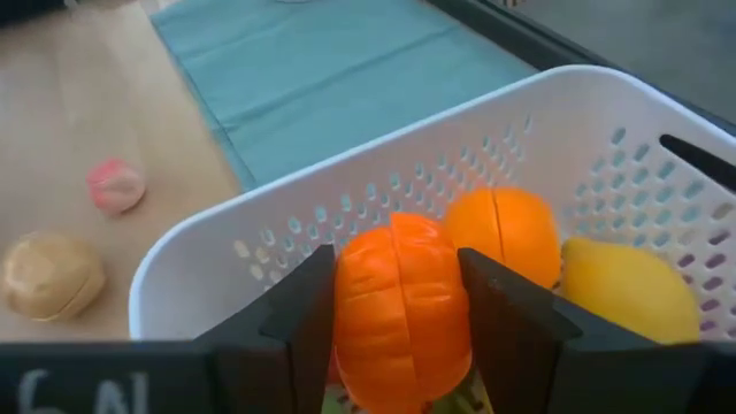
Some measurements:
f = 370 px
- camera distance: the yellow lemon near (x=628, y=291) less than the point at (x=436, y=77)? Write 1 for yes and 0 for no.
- 1
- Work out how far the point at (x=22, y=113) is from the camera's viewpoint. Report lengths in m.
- About 0.322 m.
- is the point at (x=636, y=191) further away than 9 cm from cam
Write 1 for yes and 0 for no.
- 1
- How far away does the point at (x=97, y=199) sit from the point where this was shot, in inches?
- About 9.2 in.
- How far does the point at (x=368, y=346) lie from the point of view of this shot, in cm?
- About 9.0 cm.
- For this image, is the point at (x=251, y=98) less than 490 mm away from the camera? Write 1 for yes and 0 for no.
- 1
